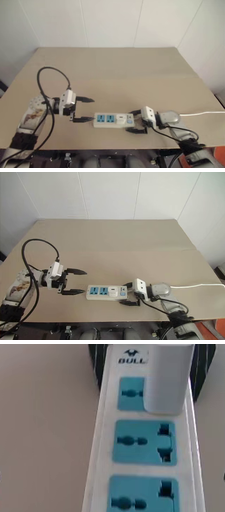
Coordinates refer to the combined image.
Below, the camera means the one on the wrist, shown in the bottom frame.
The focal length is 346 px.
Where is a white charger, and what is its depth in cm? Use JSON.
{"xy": [168, 360], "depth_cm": 16.4}
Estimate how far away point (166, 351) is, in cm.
16.1
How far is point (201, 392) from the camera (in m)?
0.277
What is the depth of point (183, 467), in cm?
16.3
